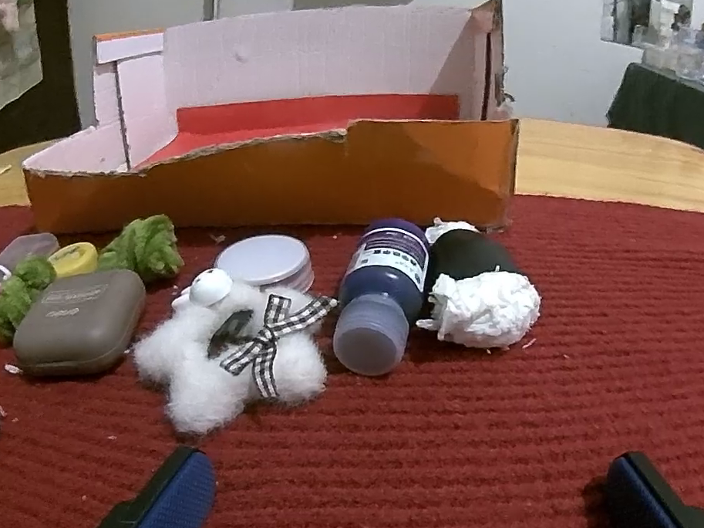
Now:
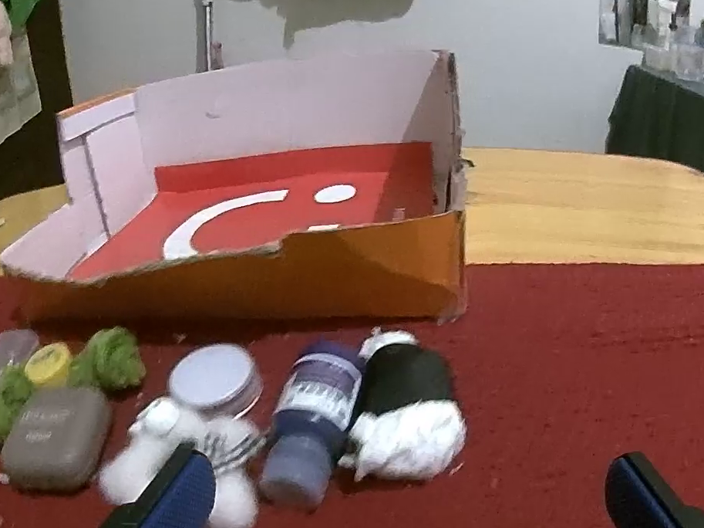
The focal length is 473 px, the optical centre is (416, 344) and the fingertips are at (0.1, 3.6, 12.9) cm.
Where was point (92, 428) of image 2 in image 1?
[127, 305]
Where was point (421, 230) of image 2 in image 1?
[479, 132]
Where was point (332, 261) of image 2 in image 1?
[391, 156]
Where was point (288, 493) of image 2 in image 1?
[369, 346]
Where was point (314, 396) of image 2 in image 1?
[390, 257]
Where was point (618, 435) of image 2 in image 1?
[671, 327]
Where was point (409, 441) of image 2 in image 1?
[492, 301]
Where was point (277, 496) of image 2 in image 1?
[354, 353]
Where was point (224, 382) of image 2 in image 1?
[277, 262]
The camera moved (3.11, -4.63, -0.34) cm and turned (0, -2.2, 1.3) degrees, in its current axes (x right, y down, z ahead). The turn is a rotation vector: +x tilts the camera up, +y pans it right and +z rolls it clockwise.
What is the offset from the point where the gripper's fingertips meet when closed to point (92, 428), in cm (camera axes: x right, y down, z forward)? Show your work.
Match in image 1: (127, 305)
Lens distortion: too large to triangulate
Estimated depth ≈ 15.7 cm
Right of the camera ≈ -13.1 cm
Down from the camera ≈ 3.4 cm
Offset = (right, down, depth) − fingertips = (-13.1, 3.4, 15.7) − (0.1, 3.6, 12.9) = (-13.2, -0.2, 2.8) cm
Between the fingers? no
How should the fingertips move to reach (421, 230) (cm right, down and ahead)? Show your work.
Match in image 1: (479, 132)
Lens distortion: too large to triangulate
Estimated depth ≈ 18.5 cm
Right of the camera = (x − centre x) × depth / focal length = (421 − 416) × 18.5 / 473 = 0.2 cm
Down from the camera = (y − centre y) × depth / focal length = (230 − 344) × 18.5 / 473 = -4.5 cm
Offset = (right, down, depth) − fingertips = (0.2, -4.5, 18.5) − (0.1, 3.6, 12.9) = (0.1, -8.1, 5.6) cm
Between the fingers? no
